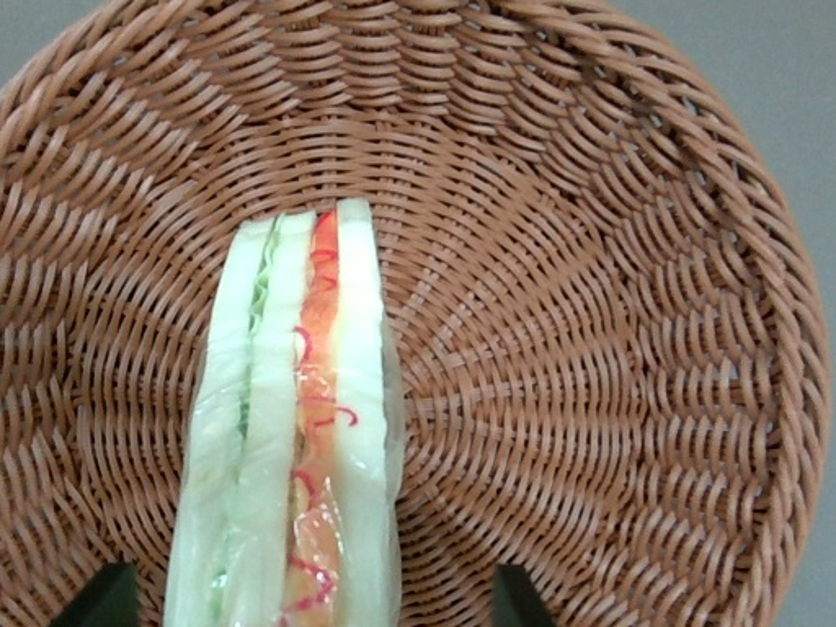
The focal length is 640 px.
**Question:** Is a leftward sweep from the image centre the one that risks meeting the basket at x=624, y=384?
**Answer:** no

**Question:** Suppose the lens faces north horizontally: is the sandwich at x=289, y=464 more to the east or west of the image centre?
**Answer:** west

